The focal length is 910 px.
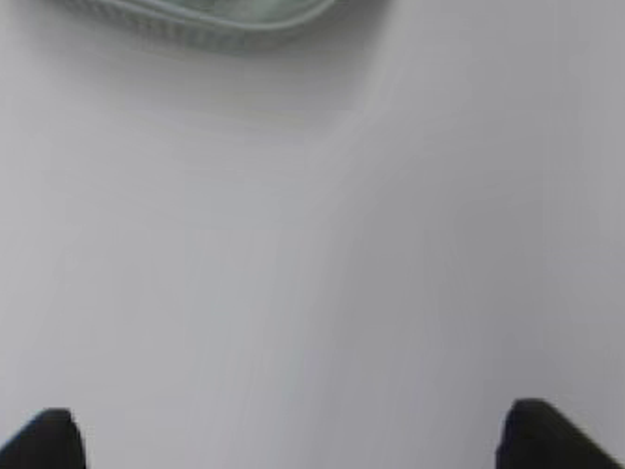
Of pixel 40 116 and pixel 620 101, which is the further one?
pixel 620 101

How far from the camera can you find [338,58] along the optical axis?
38.4 cm

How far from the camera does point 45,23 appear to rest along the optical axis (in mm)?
365

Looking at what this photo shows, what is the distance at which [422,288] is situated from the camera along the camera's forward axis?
392 millimetres

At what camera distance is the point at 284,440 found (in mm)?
382

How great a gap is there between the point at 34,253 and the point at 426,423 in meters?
0.178

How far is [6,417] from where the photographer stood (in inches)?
14.31

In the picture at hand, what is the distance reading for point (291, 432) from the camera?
1.255ft

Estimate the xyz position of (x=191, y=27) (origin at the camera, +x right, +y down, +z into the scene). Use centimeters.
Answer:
(-4.1, -7.1, 31.8)

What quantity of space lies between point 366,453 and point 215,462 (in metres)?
0.065

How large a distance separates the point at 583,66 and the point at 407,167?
0.291ft

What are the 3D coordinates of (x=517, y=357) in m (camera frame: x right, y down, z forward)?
(0.090, 0.054, 0.399)

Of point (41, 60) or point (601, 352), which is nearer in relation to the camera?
point (41, 60)

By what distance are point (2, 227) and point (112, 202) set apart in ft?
0.143

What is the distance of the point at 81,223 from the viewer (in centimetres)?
36.8

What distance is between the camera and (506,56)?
39.6cm

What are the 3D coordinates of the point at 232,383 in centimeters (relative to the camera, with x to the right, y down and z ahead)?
(-3.3, 6.2, 37.8)

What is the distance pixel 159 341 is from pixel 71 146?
0.280ft

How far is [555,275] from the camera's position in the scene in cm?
40.1

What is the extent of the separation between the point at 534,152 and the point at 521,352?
8.7 cm
